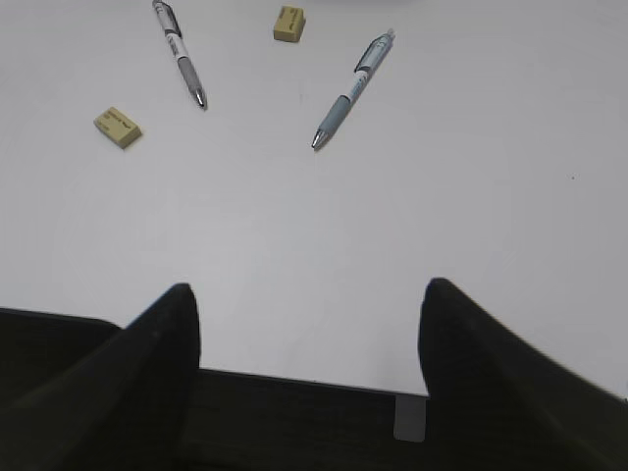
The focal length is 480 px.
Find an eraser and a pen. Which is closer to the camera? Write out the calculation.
Eraser: pixel (121, 130), depth ≈ 38.7 cm
Pen: pixel (380, 46), depth ≈ 42.7 cm
Comparison: 38.7 < 42.7
Closer: eraser
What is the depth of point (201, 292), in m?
0.336
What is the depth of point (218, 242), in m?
0.353
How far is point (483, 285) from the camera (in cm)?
33.4
